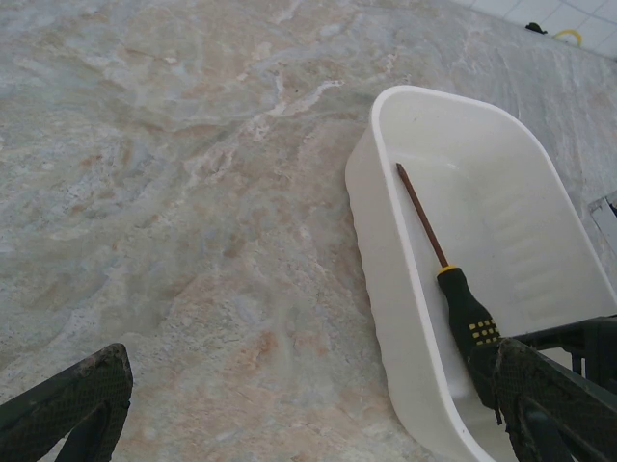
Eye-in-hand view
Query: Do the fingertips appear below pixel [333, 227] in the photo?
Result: yes
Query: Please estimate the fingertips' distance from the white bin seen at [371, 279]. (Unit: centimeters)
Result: 15.3
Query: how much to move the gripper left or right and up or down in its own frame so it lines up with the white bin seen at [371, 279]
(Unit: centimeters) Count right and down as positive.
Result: [3.9, 6.6]
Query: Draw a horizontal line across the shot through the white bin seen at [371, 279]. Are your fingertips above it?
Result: no
